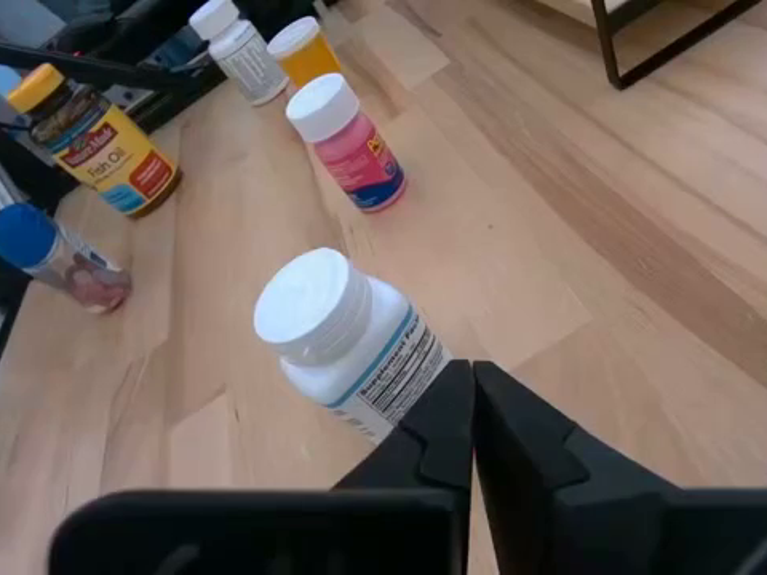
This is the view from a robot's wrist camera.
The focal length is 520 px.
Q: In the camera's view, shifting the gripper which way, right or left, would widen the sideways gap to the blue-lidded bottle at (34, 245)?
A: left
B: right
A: B
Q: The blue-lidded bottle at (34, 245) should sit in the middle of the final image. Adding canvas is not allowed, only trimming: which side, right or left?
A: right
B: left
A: A
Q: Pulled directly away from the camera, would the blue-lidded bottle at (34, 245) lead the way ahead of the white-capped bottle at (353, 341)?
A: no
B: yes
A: B
